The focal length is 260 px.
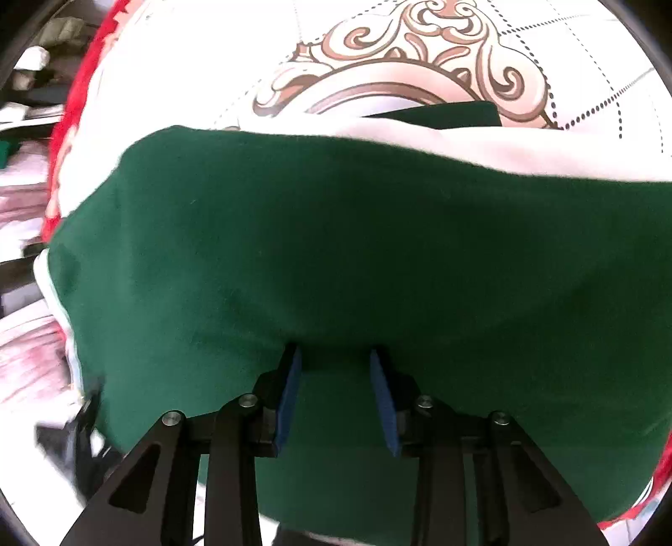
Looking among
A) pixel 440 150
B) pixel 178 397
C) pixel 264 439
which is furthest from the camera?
pixel 178 397

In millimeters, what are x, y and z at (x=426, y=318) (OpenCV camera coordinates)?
(37, 13, 99)

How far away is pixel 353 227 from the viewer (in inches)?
3.84

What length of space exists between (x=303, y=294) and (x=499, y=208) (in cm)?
8.8

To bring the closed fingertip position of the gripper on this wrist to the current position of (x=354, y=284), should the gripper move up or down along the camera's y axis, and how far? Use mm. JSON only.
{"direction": "up", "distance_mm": 37}

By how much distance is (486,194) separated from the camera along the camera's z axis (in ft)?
0.28

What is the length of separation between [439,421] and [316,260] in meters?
0.07

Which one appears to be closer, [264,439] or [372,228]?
[264,439]

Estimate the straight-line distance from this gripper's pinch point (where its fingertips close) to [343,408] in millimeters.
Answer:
29

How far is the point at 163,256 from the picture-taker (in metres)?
0.11

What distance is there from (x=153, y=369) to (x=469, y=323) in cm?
16.7

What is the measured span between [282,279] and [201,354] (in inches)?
2.31

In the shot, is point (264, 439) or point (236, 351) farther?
point (236, 351)

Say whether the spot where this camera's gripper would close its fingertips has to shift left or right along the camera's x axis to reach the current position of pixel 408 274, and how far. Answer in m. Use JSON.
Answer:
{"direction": "right", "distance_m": 0.027}

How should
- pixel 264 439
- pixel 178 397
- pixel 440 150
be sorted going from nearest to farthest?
pixel 264 439
pixel 440 150
pixel 178 397

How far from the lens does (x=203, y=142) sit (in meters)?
0.10

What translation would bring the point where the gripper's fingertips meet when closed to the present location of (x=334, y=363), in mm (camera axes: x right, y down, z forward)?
(-2, -4, -23)

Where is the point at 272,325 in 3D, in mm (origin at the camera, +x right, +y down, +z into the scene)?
(-27, 17, 107)

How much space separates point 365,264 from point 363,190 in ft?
0.10

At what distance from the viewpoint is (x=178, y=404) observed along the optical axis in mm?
115

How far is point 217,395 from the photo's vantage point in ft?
0.37

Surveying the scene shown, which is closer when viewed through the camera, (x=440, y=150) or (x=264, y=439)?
(x=264, y=439)

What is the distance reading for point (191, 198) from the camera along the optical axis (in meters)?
0.10

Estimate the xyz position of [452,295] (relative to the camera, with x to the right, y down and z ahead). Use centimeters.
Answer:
(4.7, 0.4, 9.6)

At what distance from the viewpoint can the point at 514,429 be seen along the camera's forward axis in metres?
0.05

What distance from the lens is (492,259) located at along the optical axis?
0.296 ft

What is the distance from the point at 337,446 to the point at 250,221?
112mm
